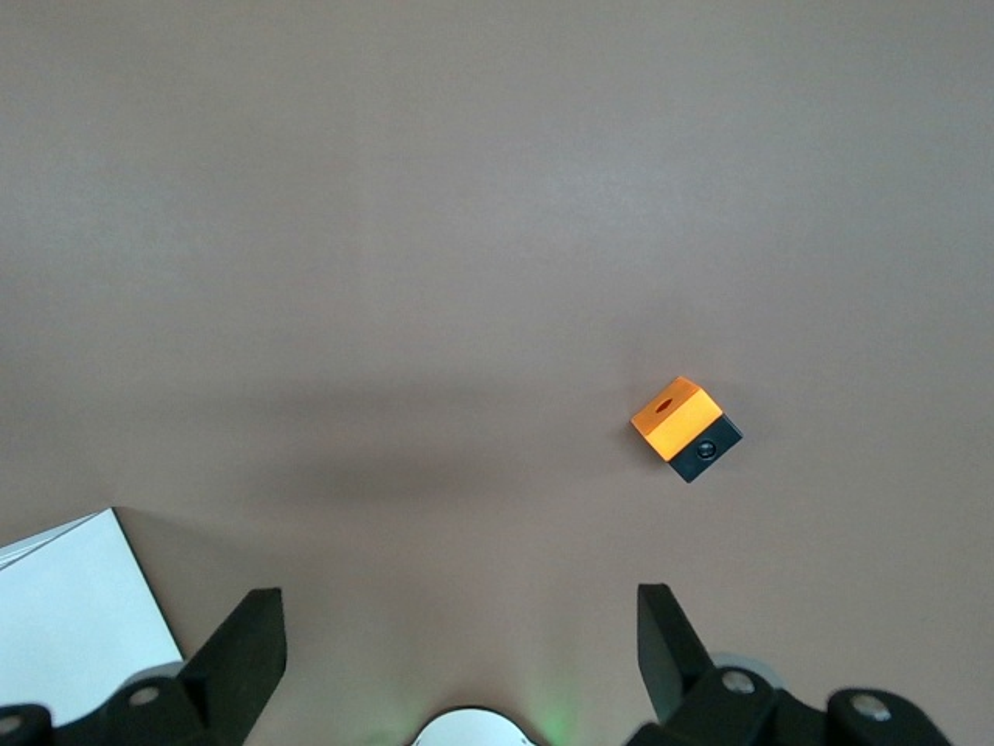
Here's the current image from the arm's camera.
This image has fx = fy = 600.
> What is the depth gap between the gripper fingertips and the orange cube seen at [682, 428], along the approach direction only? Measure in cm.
about 40.4 cm
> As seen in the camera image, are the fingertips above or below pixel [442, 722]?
above
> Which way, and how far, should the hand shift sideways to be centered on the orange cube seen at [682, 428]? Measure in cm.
right 18.7 cm
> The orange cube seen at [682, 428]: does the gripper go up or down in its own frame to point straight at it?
down
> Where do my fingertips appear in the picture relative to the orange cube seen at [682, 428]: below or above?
below
